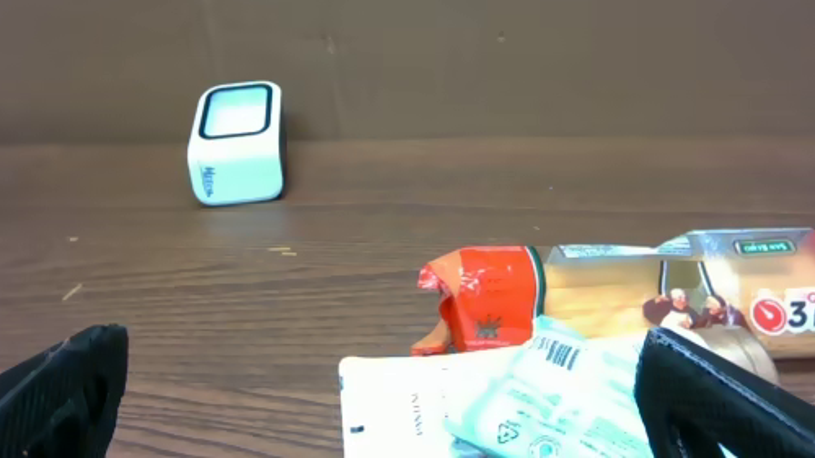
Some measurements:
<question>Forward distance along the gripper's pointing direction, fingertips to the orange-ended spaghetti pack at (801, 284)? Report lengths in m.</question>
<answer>0.173 metres</answer>
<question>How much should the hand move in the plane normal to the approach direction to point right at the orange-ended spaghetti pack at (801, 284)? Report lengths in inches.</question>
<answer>Right: 9.5 inches; down: 4.6 inches</answer>
